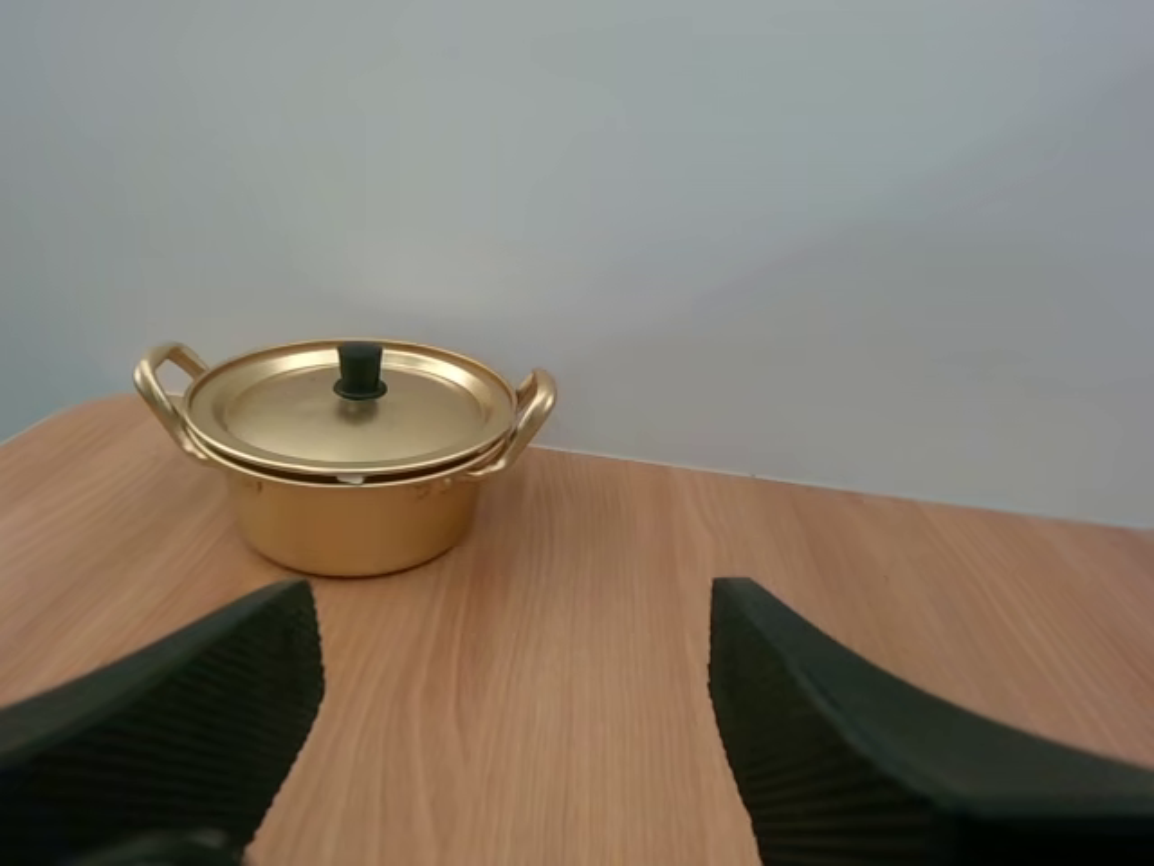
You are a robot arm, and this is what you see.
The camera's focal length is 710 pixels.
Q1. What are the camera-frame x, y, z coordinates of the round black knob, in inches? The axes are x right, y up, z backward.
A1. (-4.9, 1.0, -14.7)

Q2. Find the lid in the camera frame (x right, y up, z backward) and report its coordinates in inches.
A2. (-5.5, 0.5, -14.5)

